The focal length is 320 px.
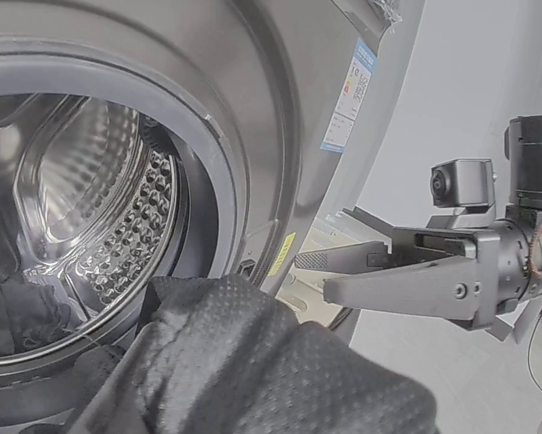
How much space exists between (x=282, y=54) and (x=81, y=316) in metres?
0.36

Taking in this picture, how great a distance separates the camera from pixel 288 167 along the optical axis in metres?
0.28

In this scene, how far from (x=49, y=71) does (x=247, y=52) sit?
0.12m

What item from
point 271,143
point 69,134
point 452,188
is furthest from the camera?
point 69,134

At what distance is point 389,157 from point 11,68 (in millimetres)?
2552

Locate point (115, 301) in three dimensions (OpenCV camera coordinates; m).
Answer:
(-0.170, 0.102, 0.330)

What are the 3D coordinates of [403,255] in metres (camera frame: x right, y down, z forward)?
(0.095, 0.029, 0.231)

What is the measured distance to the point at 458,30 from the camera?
1986 millimetres

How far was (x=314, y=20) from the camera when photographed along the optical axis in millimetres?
203

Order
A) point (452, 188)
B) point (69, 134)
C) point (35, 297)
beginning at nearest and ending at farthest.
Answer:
point (452, 188) → point (35, 297) → point (69, 134)

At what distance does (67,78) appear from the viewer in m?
0.10

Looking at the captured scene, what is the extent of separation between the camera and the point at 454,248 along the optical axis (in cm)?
18.3

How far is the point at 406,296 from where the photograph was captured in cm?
14.9

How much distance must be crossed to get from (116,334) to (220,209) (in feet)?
0.65

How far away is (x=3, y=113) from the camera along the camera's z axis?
276 mm

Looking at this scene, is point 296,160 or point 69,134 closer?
point 296,160

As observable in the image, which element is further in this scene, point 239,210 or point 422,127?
point 422,127

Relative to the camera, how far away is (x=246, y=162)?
24.1 centimetres

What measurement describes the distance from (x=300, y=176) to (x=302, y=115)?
0.06 meters

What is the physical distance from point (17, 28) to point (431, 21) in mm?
2723

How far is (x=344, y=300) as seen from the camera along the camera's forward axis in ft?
0.50

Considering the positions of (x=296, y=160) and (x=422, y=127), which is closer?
(x=296, y=160)

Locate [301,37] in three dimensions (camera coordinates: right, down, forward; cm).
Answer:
(2.7, -12.1, 20.2)
